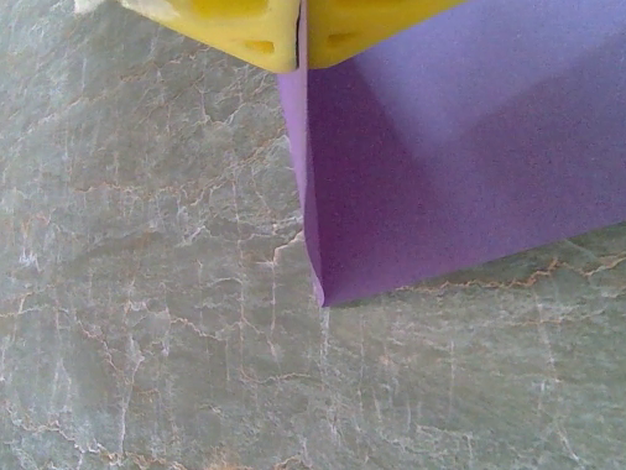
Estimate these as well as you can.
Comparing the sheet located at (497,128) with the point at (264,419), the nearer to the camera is the sheet located at (497,128).
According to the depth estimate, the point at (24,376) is twenty-seven centimetres from the camera.
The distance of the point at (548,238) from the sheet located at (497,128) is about three centimetres.
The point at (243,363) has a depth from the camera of sixteen centimetres.
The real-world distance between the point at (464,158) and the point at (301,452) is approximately nine centimetres.
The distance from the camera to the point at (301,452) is fourteen centimetres.
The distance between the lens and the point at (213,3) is seven centimetres.
